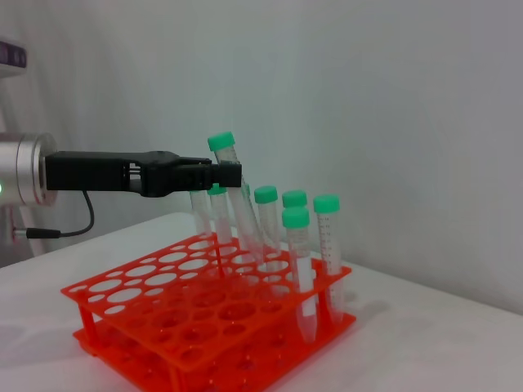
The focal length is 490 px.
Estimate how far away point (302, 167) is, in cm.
59.2
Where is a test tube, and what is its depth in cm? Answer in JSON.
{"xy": [297, 220], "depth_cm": 37.2}
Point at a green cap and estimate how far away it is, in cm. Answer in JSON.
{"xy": [218, 142], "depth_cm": 39.0}
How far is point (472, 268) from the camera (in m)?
0.464
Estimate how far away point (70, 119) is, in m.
1.048
